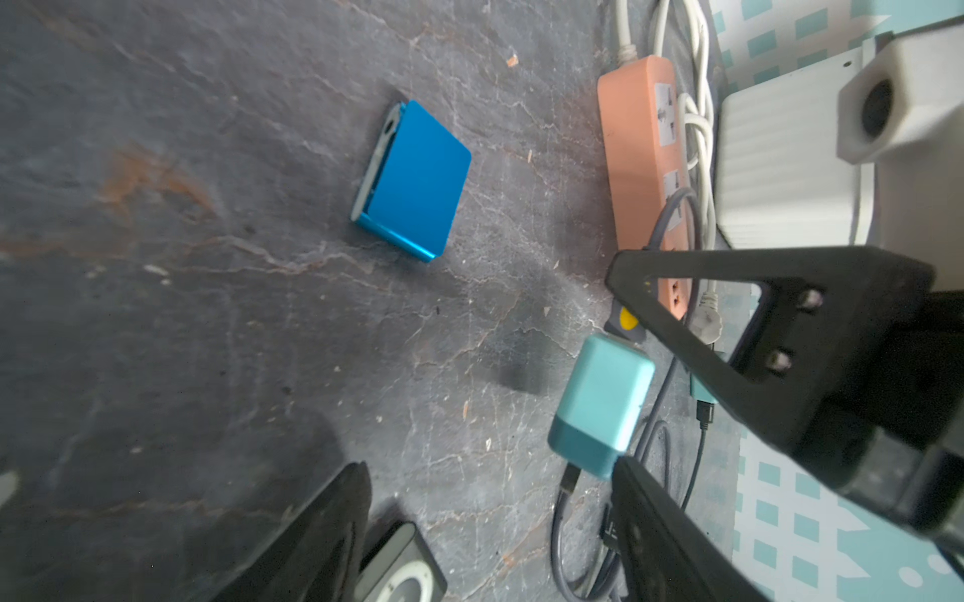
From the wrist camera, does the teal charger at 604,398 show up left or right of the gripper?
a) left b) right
b)
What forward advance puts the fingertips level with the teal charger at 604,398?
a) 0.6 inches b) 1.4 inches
b)
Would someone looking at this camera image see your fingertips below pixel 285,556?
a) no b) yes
a)
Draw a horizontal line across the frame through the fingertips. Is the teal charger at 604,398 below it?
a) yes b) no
b)
